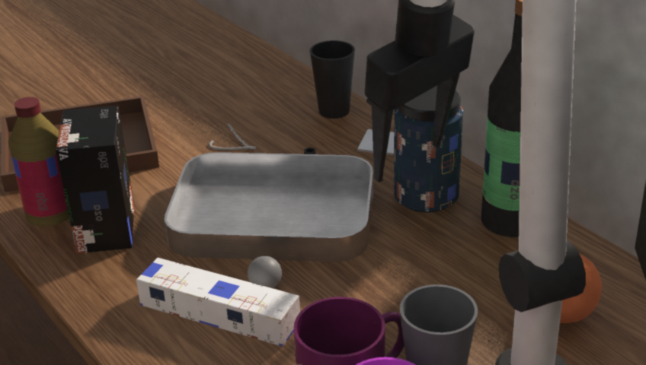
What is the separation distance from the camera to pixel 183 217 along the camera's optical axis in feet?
4.356

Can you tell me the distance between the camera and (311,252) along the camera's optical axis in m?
1.240

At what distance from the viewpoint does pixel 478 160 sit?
1627mm

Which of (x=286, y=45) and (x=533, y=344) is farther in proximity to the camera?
(x=286, y=45)

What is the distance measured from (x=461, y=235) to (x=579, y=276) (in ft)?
1.112

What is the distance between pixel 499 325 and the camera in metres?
1.137

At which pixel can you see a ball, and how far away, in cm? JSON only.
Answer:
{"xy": [264, 271], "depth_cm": 117.8}

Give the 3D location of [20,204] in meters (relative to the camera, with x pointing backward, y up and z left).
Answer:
(-1.371, -0.030, 0.402)

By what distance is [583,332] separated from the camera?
1.123m

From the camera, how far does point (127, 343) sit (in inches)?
44.59

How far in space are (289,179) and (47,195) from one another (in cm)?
31.8

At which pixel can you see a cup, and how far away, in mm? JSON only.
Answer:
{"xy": [333, 77], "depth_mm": 1494}

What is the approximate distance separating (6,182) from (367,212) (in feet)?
1.637

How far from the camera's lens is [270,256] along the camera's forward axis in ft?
4.097

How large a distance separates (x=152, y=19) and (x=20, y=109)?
2.140 feet

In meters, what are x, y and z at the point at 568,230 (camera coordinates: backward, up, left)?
(-1.282, -0.060, -0.305)

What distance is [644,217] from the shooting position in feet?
3.389

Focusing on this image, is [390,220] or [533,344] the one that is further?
[390,220]

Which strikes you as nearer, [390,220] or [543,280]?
[543,280]
